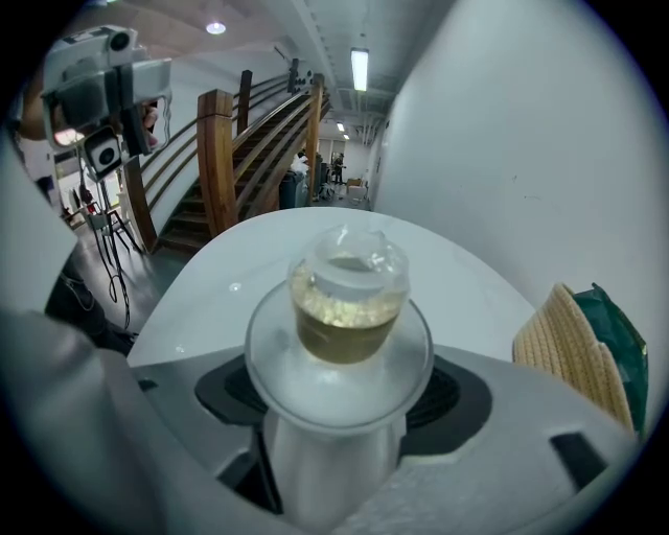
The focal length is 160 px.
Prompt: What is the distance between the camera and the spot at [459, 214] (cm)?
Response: About 51.5cm from the camera.

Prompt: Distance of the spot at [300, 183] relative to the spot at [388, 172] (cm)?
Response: approx 136.6cm

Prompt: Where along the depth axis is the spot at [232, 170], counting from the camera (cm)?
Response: The depth is 86.5cm.

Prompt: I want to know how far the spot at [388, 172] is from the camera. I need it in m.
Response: The spot at [388, 172] sits about 2.124m away.

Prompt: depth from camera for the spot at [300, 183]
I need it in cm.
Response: Looks like 225.8cm.

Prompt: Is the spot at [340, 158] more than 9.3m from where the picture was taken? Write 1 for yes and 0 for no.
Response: 0

